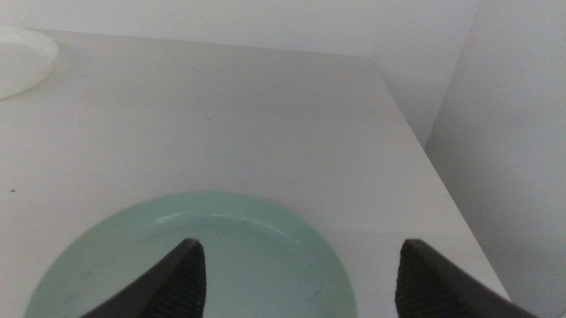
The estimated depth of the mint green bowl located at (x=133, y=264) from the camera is 262mm.
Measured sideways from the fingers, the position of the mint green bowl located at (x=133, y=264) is 105mm left.
